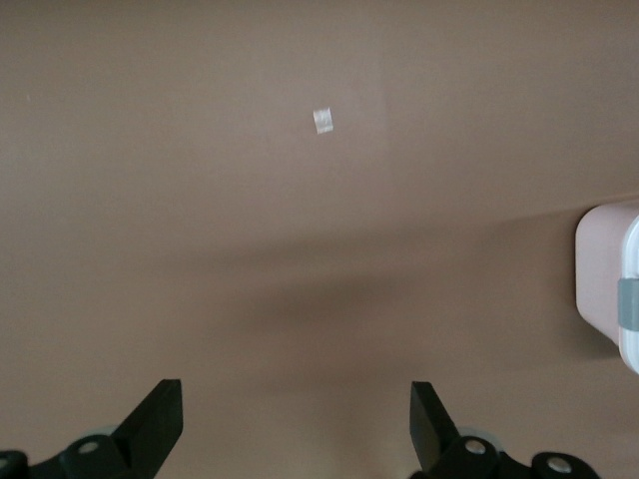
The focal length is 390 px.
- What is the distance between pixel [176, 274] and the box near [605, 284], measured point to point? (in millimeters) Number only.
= 602
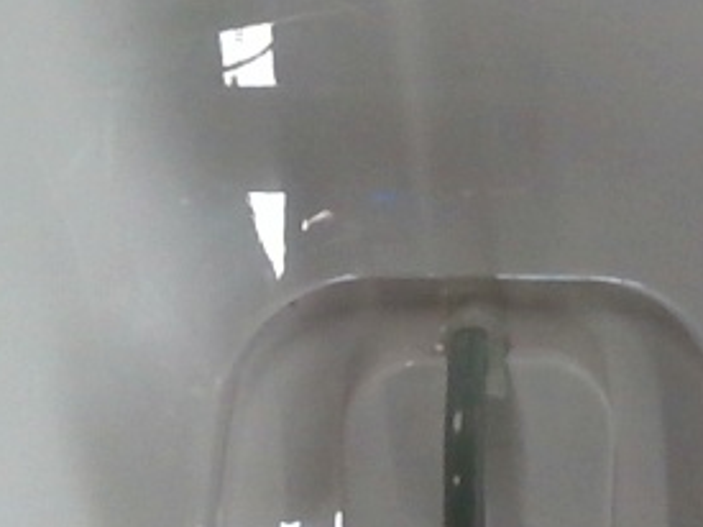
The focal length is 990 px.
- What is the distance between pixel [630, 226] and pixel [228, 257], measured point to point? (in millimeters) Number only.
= 84
